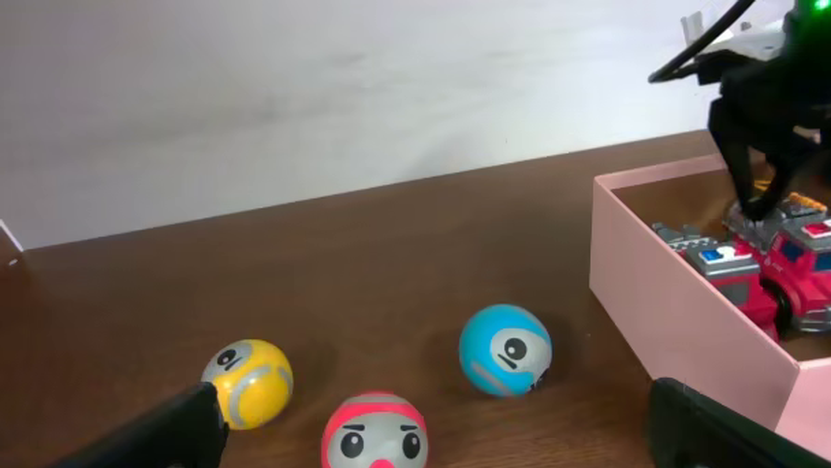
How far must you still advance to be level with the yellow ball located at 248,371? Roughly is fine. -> Looks like 14 centimetres.
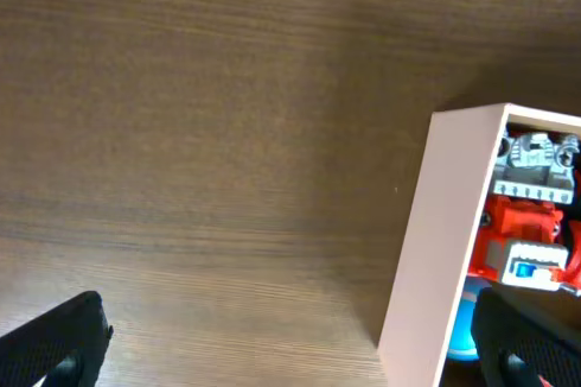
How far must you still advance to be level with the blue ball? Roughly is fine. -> Looks like 10 centimetres.
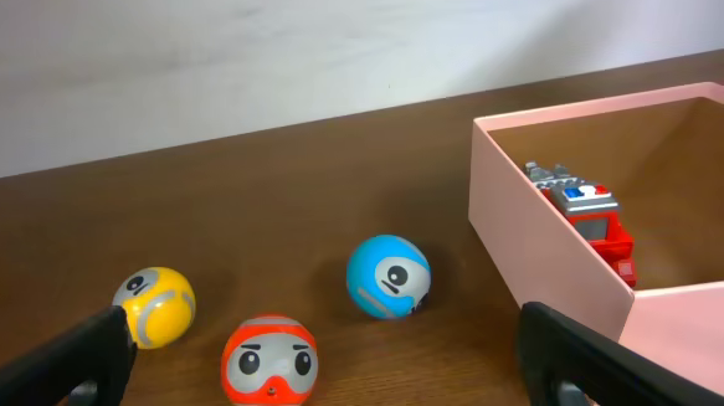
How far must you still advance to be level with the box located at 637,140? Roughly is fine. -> Looks like 24 centimetres.
